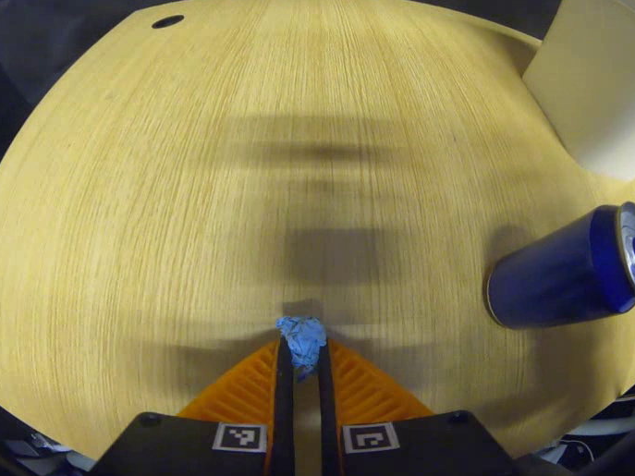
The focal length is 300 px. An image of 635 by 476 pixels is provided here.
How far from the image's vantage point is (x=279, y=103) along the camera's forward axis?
214mm

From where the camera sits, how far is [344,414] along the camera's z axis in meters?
0.070

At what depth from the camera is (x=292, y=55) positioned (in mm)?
238

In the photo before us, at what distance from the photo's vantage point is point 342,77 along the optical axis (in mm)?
229

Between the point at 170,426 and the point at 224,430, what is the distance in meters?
0.015

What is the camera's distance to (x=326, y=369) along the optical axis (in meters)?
0.097

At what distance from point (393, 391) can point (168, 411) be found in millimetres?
140

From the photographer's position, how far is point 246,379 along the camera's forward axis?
0.287 ft

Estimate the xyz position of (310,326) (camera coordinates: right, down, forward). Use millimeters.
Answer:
(-3, 43, 120)

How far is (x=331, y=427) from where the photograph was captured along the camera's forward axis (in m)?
0.065

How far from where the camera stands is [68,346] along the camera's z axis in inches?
5.49

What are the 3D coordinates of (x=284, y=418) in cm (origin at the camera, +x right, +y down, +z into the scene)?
(-0.9, 5.8, 6.9)

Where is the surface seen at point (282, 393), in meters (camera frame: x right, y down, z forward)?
(-0.010, 0.056, 0.081)

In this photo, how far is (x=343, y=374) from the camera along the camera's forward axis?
9.3cm
